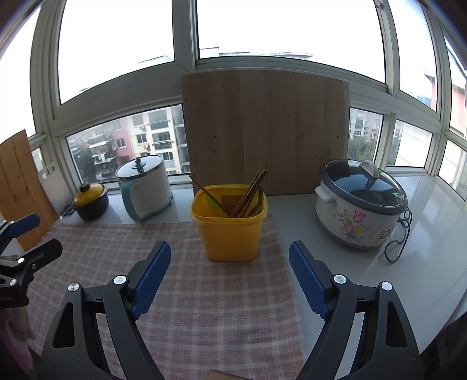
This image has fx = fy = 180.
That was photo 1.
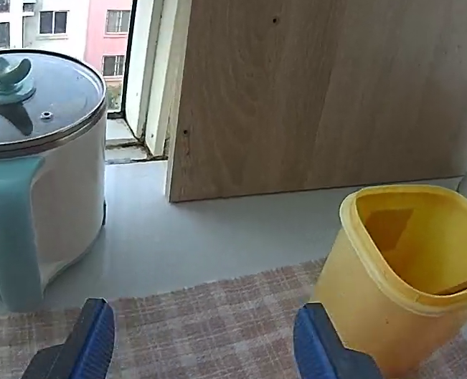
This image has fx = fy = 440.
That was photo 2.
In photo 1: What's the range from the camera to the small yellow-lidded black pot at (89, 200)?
49.5cm or so.
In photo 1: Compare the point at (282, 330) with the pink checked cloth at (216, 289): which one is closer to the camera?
Pretty sure it's the point at (282, 330).
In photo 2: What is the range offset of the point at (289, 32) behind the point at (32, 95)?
11.5cm farther.
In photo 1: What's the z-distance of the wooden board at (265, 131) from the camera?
About 51.6cm.
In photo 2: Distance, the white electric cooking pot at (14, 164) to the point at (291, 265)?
Roughly 29.2cm.
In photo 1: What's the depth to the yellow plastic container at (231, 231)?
It's 31.8cm away.
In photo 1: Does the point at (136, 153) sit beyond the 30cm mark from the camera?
yes
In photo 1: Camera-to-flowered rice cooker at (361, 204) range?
It's about 30.2cm away.
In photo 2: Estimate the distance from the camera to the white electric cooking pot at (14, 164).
It's 26.3cm away.
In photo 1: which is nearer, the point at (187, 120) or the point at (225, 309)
The nearer one is the point at (225, 309).
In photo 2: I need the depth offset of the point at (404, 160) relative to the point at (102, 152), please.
The point at (404, 160) sits 25.4cm further back.
